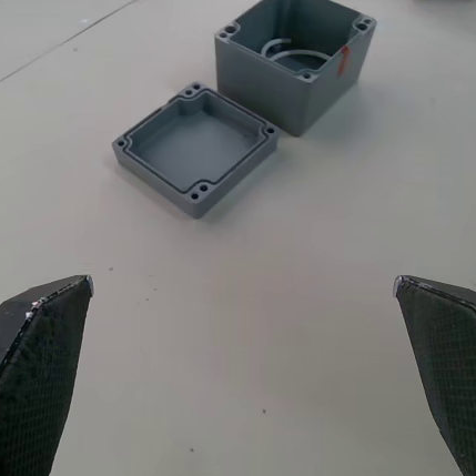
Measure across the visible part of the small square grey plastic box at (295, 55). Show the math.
Physical size ≈ 8.5 cm
Edges: (235, 20), (348, 86)
Apparent size = sqrt((348 - 235)^2 + (86 - 20)^2) = 131 px
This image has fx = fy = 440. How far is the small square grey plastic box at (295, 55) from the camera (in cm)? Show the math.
Depth = focal length * physical size / apparent size = 440 * 8.5 / 131 = 28.5 cm
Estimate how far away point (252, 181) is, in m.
0.265
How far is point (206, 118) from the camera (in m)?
0.292
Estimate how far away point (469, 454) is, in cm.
7.3
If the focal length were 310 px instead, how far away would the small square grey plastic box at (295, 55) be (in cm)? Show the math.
Depth = focal length * physical size / apparent size = 310 * 8.5 / 131 = 20.1 cm
